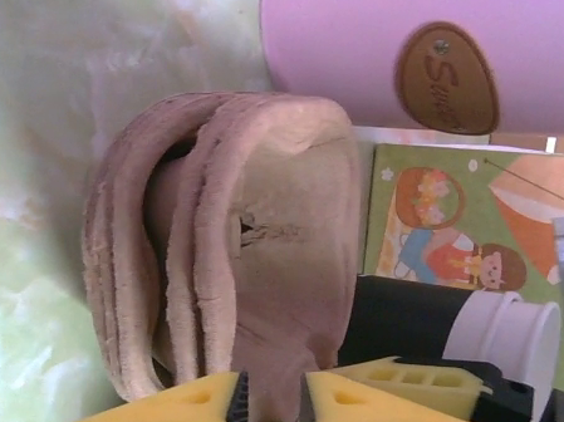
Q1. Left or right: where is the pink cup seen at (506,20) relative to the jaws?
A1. right

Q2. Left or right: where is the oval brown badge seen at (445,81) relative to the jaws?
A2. right

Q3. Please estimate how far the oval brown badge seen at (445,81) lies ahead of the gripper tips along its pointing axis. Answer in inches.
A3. 4.8in

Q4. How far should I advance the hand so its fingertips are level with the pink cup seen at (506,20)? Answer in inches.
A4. 4.3in

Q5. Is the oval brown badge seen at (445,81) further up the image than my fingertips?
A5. yes

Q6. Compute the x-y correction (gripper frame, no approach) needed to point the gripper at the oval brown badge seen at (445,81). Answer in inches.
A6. right 2.6in, up 0.9in

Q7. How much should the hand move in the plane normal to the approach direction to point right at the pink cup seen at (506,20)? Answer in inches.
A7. right 3.1in, up 1.9in

